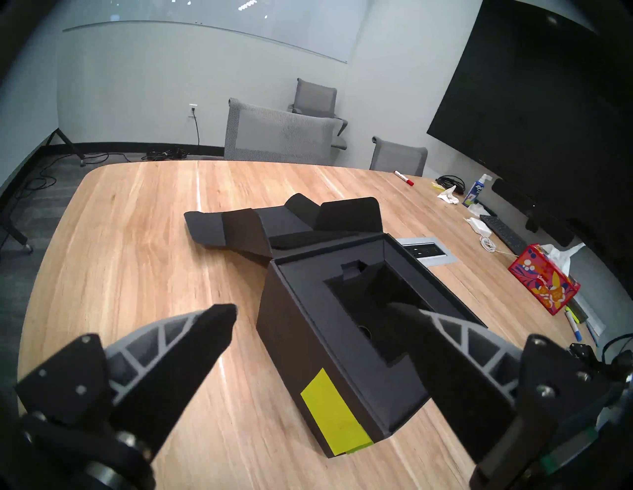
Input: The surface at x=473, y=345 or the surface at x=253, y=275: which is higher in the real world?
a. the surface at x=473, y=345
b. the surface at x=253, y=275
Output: a
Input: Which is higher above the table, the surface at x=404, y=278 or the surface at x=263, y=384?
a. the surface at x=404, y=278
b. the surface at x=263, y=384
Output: a
